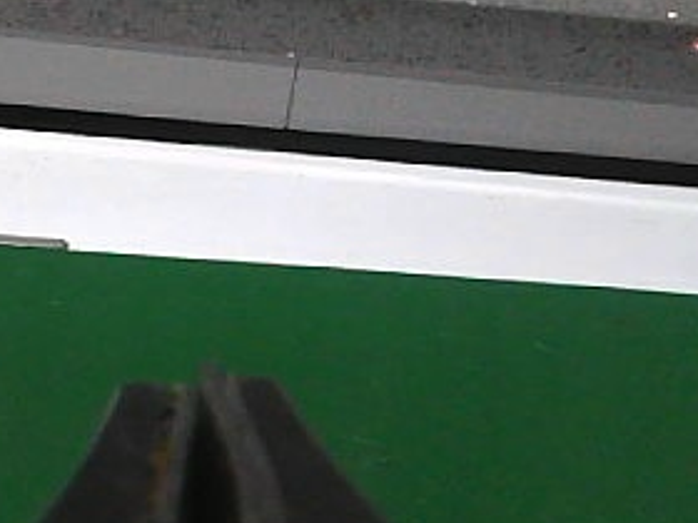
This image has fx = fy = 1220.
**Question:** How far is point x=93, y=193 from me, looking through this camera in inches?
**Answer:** 22.4

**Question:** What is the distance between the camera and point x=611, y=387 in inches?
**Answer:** 16.6

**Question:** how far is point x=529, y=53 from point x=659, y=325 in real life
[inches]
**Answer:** 7.6

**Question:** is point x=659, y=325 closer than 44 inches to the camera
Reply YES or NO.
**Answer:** YES.

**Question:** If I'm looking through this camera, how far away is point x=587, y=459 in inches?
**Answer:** 15.5

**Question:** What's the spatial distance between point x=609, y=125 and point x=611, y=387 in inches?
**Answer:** 10.0

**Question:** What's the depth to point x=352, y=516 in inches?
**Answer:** 3.7

